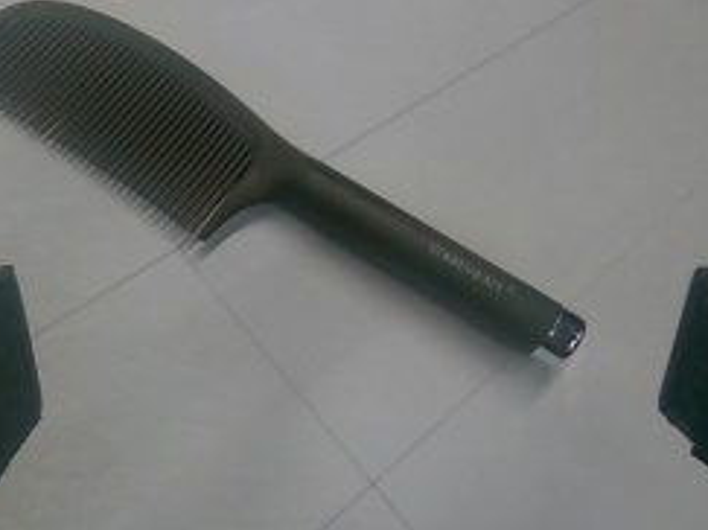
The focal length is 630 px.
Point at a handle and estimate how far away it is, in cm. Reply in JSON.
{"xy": [499, 304], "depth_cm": 18.8}
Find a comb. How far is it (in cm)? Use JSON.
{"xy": [56, 65], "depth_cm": 20.5}
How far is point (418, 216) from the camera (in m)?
0.214
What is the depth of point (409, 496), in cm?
18.1
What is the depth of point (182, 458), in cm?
17.2
